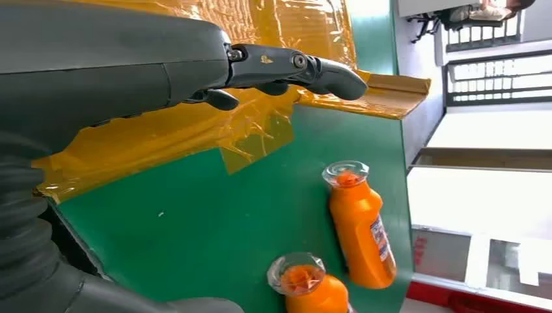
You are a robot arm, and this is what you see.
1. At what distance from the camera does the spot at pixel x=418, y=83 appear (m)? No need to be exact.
0.23 metres
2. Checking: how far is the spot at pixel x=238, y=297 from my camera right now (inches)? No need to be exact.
7 inches
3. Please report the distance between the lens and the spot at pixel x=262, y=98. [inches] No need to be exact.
8 inches
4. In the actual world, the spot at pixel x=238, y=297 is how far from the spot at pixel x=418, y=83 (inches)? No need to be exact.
8 inches
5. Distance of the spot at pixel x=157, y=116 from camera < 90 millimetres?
nope
